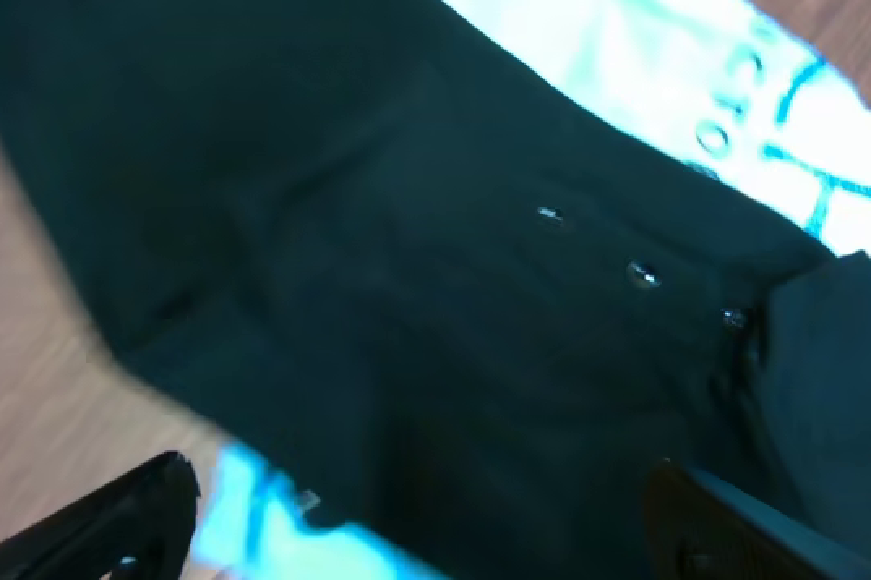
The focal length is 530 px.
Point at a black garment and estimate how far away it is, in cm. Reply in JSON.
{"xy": [352, 221], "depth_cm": 22.6}
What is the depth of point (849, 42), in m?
0.224
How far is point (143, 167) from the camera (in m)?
0.256
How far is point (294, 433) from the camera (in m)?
0.215
